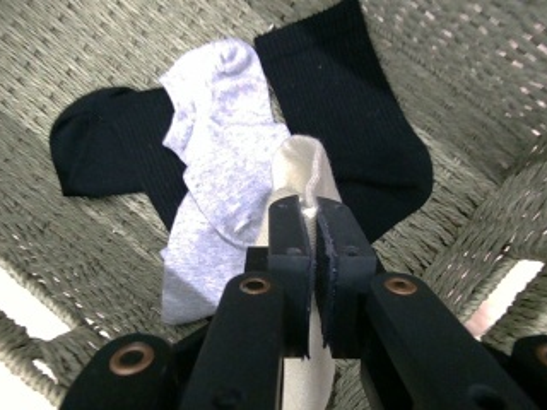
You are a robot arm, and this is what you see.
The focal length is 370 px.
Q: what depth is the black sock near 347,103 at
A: It's roughly 24.7cm from the lens.
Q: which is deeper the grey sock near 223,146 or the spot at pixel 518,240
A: It's the grey sock near 223,146.
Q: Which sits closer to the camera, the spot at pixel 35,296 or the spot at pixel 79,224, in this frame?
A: The closer one is the spot at pixel 35,296.
